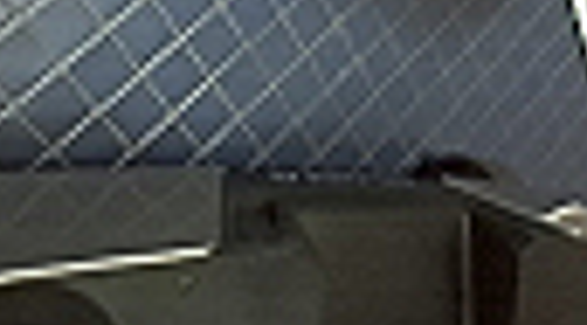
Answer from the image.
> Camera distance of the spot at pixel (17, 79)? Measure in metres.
About 0.504 metres.
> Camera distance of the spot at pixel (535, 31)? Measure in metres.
About 0.880 metres.
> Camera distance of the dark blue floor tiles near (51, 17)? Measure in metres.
About 0.511 metres.
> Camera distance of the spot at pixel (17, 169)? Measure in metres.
About 0.514 metres.
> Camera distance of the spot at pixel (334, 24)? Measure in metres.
About 0.677 metres.
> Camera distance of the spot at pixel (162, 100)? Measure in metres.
About 0.579 metres.
